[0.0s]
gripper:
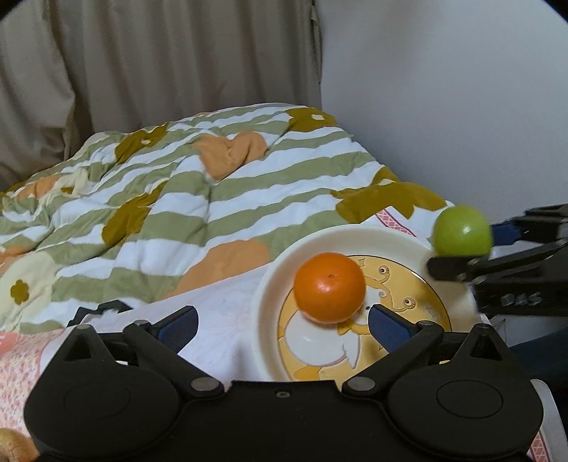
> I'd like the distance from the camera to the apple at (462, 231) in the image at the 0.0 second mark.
159 mm
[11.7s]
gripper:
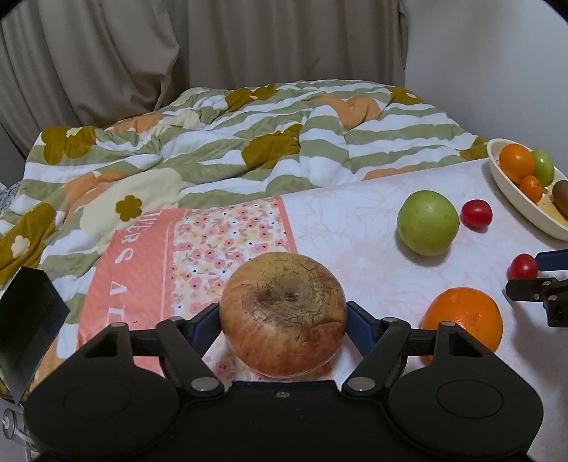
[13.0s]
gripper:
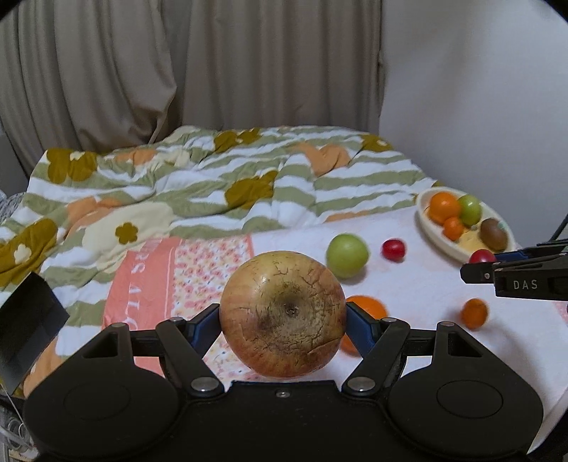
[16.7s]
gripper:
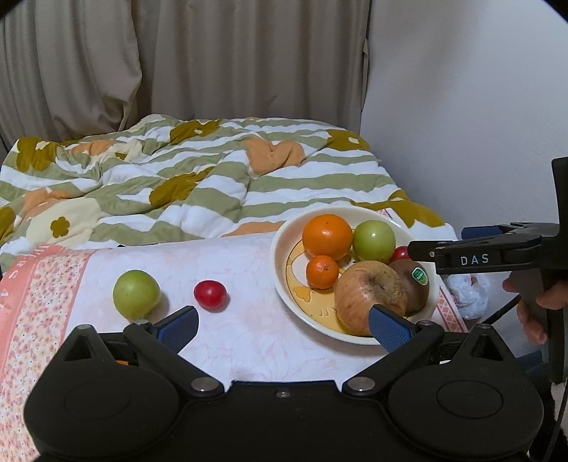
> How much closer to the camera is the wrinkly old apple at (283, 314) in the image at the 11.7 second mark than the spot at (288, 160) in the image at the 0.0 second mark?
599 mm
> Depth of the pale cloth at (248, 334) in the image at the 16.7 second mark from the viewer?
255 mm
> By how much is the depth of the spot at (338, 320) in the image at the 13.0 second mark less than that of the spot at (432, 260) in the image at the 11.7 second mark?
76 mm
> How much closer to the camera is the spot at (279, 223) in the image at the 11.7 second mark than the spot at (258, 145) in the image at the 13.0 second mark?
831 mm
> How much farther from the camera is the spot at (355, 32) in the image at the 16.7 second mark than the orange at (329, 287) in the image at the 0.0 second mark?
741 mm
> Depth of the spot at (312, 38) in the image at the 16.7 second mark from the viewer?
1005 mm
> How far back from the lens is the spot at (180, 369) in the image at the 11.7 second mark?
68 mm
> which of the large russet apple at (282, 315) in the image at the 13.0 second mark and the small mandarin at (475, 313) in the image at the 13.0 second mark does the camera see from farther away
The small mandarin
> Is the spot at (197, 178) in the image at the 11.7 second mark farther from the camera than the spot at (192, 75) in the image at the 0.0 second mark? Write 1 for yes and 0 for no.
0
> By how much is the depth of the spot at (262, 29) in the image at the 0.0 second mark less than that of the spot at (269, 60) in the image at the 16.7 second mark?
171 mm
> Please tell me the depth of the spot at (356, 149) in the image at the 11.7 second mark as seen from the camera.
670 mm
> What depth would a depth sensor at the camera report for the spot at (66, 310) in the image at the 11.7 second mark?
413 mm
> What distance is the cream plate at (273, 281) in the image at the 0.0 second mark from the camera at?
223 mm
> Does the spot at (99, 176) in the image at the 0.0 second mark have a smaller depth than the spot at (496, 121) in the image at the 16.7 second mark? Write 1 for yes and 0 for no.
0
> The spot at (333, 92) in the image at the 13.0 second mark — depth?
1326 mm
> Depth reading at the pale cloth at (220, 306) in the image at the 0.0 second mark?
245 mm
